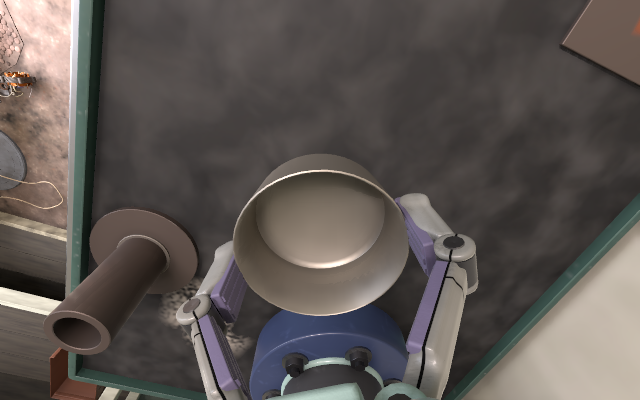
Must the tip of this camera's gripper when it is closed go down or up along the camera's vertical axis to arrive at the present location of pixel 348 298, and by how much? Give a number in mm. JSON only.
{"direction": "down", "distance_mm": 28}

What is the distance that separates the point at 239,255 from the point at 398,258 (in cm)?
6.8

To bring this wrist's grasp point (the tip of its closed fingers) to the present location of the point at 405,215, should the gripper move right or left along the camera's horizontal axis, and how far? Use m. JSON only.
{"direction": "right", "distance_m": 0.033}

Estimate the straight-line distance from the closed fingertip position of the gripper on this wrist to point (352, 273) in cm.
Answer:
3.4

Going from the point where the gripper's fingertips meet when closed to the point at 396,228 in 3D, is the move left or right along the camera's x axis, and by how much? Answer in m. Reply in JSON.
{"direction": "right", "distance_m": 0.033}

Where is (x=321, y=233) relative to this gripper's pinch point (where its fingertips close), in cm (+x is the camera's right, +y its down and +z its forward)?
(0.0, -0.1, 2.5)

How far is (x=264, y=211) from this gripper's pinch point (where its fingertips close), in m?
0.037

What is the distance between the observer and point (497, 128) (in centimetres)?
23.1

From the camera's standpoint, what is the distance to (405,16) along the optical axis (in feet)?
0.647

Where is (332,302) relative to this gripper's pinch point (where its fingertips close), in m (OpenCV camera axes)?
(0.005, 0.031, 0.013)

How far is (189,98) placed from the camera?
0.218 meters

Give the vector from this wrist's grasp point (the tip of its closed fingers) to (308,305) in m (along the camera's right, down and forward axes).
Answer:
(-0.006, 0.031, 0.012)

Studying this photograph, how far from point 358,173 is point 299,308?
70 mm

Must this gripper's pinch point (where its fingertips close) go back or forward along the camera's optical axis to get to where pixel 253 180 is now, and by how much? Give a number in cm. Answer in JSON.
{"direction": "forward", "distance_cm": 11.9}

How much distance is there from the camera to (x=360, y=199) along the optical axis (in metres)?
0.145

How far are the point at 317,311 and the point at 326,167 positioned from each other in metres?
0.070

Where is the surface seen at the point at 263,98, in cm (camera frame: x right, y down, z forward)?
(-4.2, -7.5, 21.9)

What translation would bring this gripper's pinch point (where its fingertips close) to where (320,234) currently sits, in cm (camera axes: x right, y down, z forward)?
(0.0, -0.1, 2.5)

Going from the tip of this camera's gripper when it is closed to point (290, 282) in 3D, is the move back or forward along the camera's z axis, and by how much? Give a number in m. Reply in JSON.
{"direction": "forward", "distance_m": 0.019}

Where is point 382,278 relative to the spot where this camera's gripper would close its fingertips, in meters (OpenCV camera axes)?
(0.028, 0.017, 0.007)
